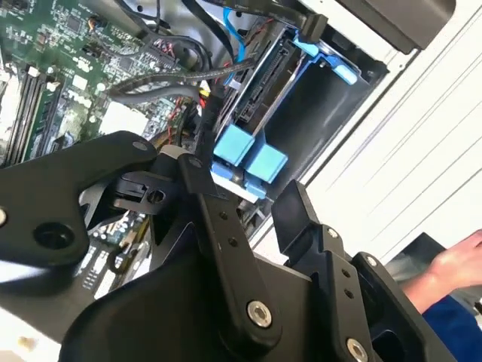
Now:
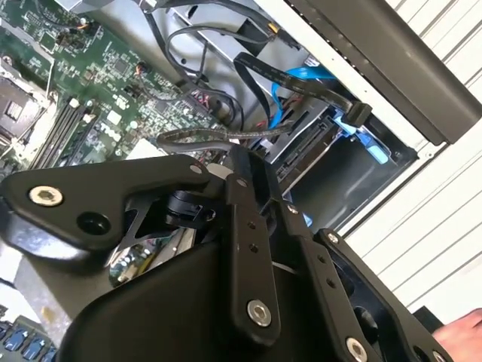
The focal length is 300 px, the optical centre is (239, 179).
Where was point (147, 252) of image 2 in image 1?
[142, 216]
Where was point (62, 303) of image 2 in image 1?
on the gripper
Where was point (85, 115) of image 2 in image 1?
[48, 84]
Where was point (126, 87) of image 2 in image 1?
[84, 47]
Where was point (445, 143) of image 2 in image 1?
[416, 50]
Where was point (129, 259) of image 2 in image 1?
[126, 225]
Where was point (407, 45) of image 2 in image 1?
out of view
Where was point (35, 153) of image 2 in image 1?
[10, 131]
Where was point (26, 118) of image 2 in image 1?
out of view
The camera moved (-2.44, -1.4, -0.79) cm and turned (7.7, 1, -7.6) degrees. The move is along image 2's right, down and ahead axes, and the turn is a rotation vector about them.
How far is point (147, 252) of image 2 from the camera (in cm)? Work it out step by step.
Same point in image 1: (142, 216)
Lens distortion: small
With the camera's turn undone = (142, 216) rotated by (-7.7, -1, 7.6) degrees = (127, 244)
Parallax in x = 127 - 147 = -20 px
Pixels from centre = 127 - 239 = -112 px
Depth = (focal length * move right - pixels from centre * move ahead) / parallax = (300 * (-2.44) - (-112) * (-0.79)) / (-20) = (-732 - 88.48) / (-20) = -820.48 / (-20) = 41.0 cm
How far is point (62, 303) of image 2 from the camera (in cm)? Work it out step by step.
Same point in image 1: it moves with the camera, so can't triangulate
Depth by eye ~ 6.0 cm
